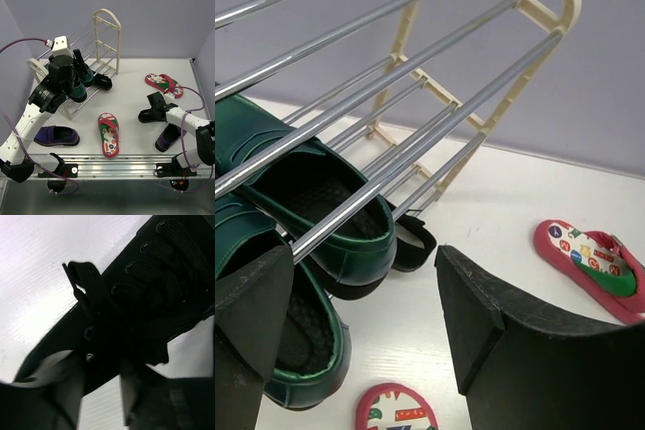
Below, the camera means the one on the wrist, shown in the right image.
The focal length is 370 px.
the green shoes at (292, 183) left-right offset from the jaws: 7 centimeters to the left
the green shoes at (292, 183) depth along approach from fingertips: 15 centimeters
